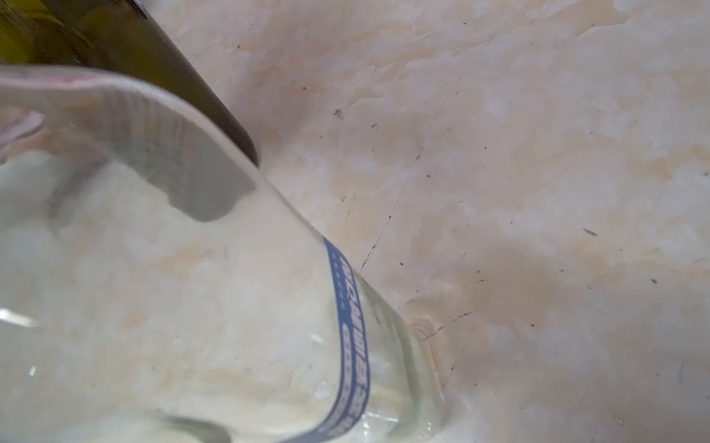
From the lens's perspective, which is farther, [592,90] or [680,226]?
[592,90]

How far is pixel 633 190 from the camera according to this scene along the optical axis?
227mm

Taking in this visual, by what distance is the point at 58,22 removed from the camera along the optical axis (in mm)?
178

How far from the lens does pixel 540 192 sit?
241mm

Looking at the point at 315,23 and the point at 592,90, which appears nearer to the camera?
the point at 592,90

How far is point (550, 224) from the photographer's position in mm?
232

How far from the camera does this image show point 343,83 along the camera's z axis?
32.4 cm

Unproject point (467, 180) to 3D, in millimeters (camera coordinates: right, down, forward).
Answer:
(68, -22, 258)

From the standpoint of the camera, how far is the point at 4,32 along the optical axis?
0.558ft

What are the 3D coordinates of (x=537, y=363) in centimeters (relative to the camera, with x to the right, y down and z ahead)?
(9.1, 6.7, 20.5)

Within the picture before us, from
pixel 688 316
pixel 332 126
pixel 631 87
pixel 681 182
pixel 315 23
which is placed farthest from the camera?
pixel 315 23

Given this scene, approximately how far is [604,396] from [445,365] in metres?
0.071

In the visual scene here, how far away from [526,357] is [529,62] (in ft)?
0.582

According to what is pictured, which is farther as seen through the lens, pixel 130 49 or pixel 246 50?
pixel 246 50

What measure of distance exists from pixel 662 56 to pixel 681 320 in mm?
145

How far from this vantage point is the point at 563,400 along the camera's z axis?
0.195m

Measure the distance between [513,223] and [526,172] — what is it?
31mm

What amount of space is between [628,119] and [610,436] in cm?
15.9

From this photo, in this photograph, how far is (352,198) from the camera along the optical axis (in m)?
0.278

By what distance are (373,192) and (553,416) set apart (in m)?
0.156

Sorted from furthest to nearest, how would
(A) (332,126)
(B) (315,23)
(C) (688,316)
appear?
(B) (315,23)
(A) (332,126)
(C) (688,316)

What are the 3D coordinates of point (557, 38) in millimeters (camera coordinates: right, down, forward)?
(128, -108, 280)

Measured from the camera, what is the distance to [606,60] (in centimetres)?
26.3
